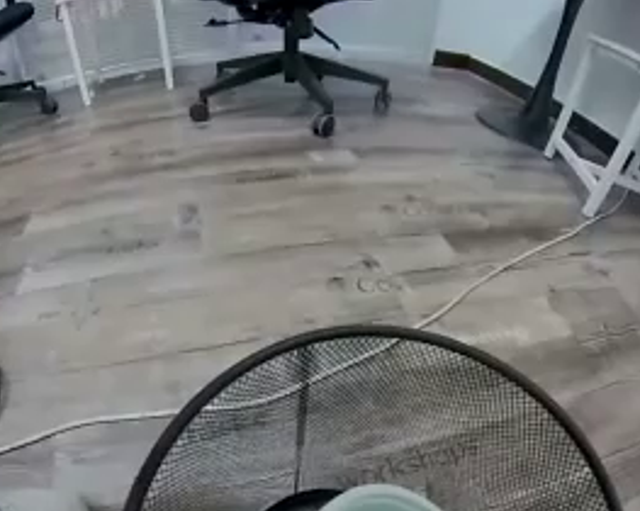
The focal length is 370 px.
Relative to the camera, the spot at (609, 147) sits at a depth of 1.450 metres.
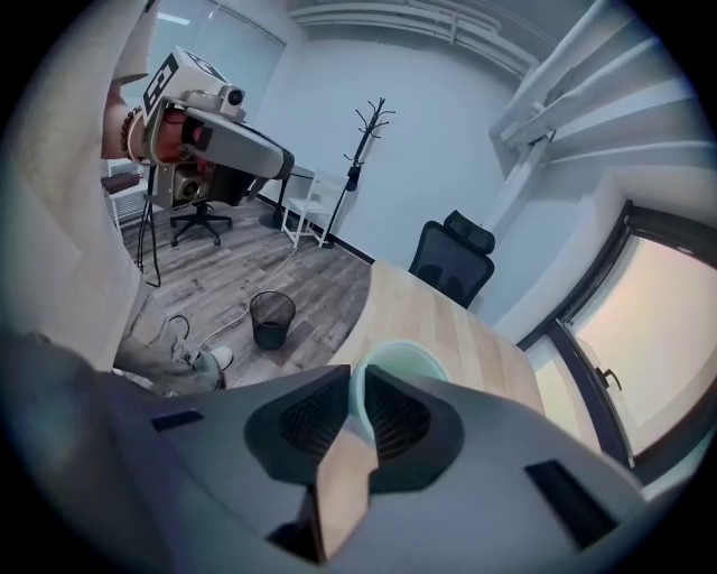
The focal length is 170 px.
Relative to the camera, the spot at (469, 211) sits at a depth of 1.500 metres.
